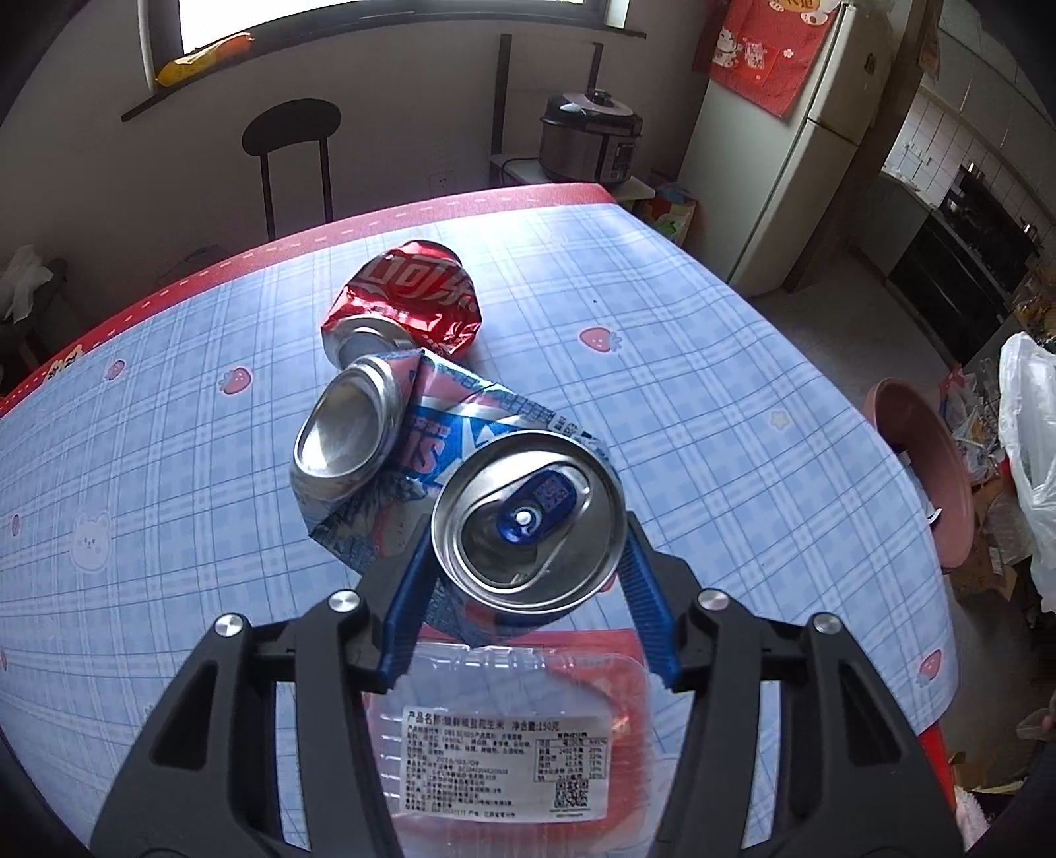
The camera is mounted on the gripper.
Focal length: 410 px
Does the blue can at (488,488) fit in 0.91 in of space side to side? No
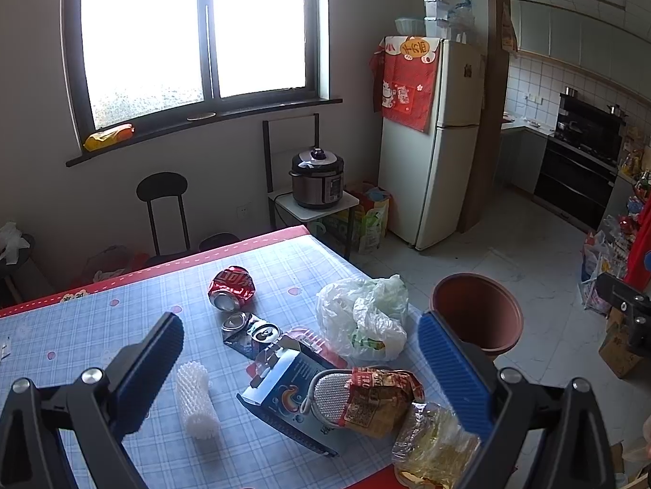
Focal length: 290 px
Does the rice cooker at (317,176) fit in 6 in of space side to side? No
